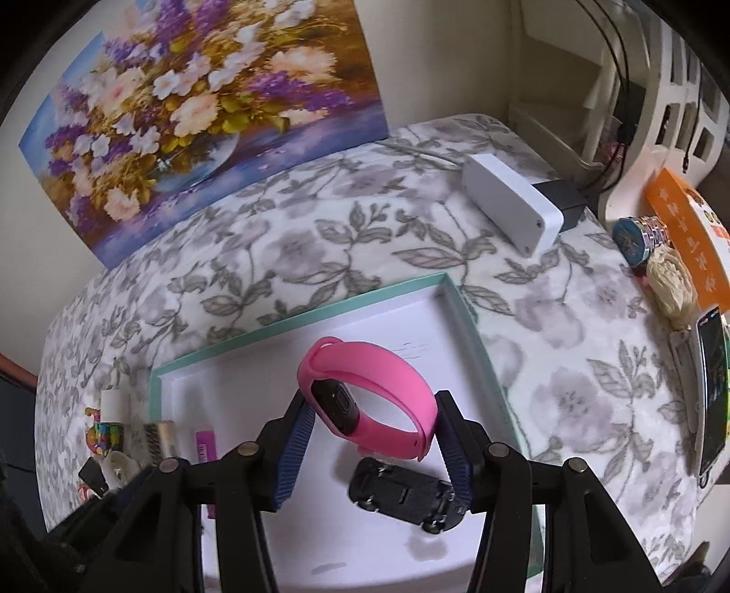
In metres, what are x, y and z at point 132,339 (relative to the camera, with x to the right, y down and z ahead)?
(-0.321, 0.024, 0.279)

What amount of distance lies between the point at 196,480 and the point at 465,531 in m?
0.174

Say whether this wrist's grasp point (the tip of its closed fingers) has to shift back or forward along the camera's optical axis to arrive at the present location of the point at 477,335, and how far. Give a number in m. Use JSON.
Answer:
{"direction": "forward", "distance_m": 0.045}

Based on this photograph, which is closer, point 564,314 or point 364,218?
point 564,314

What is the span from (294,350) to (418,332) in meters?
0.101

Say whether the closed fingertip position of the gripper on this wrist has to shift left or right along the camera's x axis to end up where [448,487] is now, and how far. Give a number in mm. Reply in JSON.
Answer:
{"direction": "right", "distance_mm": 46}

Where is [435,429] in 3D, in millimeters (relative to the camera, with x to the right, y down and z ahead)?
(26, 42, 102)

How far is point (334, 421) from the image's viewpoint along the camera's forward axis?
0.368ft

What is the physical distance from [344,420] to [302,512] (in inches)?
4.73

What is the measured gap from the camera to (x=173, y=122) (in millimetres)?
235

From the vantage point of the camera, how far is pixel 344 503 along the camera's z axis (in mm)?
169

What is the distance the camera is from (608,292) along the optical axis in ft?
0.635

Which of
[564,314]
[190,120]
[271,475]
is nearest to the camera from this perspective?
[271,475]

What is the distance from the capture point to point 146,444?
215 millimetres

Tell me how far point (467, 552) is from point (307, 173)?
0.436 meters

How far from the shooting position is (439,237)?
24.9 centimetres

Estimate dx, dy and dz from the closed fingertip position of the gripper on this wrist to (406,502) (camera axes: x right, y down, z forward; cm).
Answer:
(2.1, 7.2, 1.3)

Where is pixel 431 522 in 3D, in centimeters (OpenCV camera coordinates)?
(3.7, 12.1, 13.5)

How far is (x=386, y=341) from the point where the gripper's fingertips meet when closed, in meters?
0.088

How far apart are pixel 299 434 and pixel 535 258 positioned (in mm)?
242

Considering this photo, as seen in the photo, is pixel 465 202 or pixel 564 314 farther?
pixel 465 202

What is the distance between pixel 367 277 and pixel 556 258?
0.182 m

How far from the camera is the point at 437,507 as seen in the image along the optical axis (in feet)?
0.453

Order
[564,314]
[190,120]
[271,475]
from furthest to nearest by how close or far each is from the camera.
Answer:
[190,120] → [564,314] → [271,475]

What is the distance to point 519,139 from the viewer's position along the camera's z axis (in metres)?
0.303

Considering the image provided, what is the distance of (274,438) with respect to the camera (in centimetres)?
8.0

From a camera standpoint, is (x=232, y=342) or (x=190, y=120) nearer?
(x=232, y=342)
